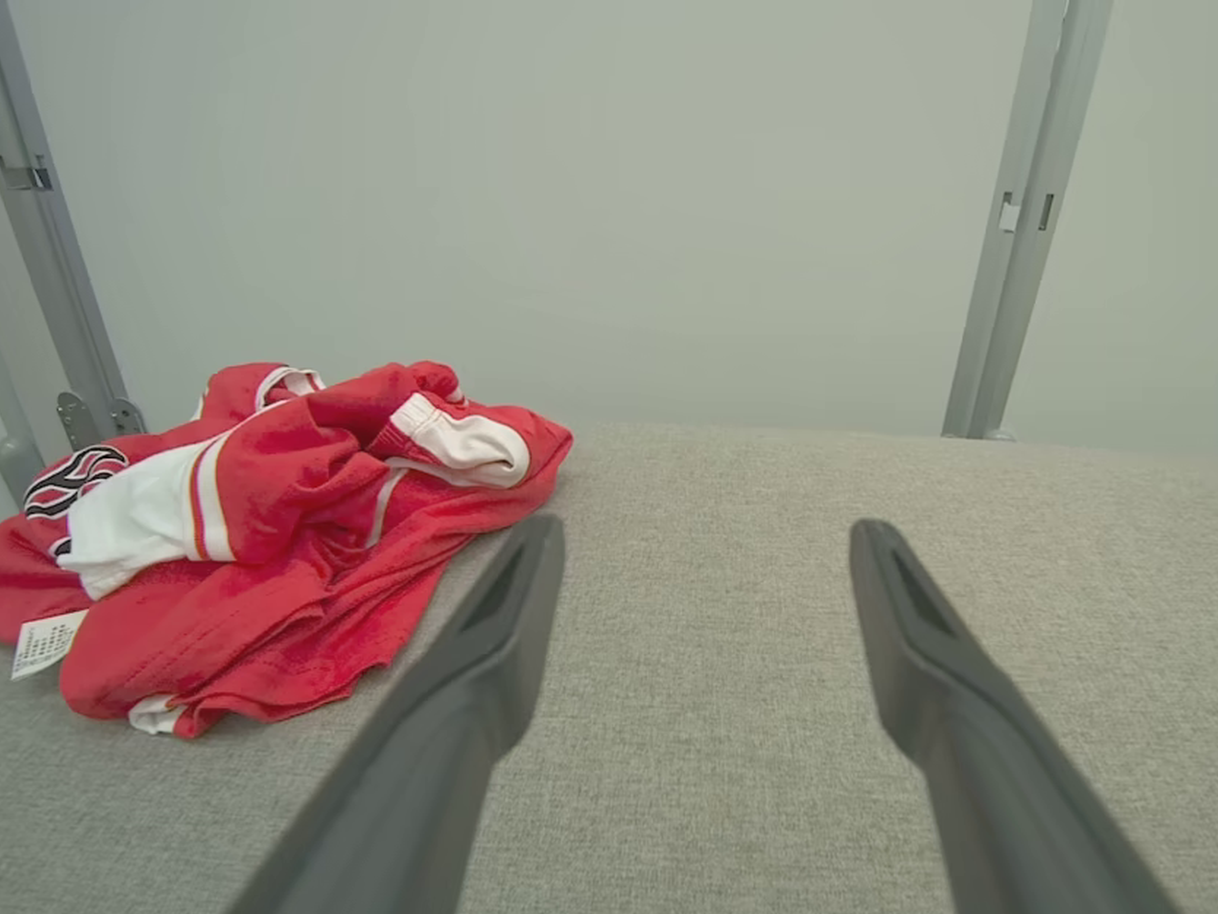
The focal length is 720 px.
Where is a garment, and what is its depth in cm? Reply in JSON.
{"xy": [260, 583], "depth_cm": 26.4}
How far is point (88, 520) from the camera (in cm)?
28.8
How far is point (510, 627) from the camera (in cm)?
8.2
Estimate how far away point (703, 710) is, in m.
0.266
